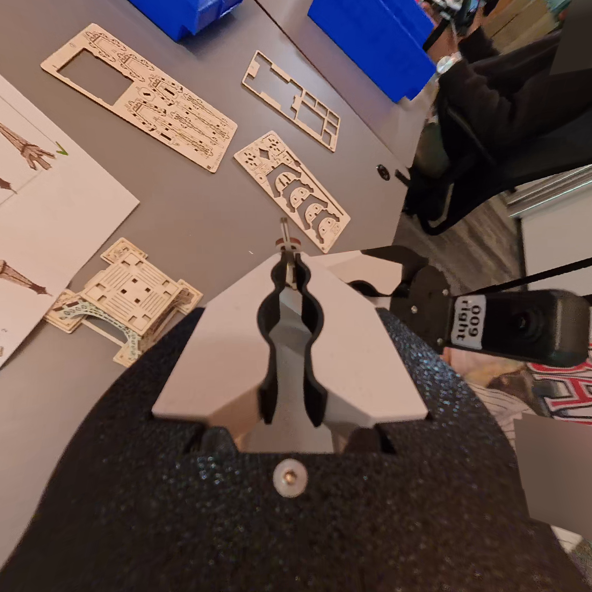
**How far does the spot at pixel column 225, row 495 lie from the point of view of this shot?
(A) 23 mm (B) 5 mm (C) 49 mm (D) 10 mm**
C

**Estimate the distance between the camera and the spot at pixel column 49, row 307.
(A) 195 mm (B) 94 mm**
A

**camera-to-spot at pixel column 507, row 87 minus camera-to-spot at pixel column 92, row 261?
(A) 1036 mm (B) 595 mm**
B

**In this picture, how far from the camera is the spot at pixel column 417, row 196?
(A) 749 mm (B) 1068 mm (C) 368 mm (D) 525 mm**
B

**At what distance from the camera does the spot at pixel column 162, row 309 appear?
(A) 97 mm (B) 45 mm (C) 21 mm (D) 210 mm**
D

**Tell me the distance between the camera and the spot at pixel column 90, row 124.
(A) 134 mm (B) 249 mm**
B

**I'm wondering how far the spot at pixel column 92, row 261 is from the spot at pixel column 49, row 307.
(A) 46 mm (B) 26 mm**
A

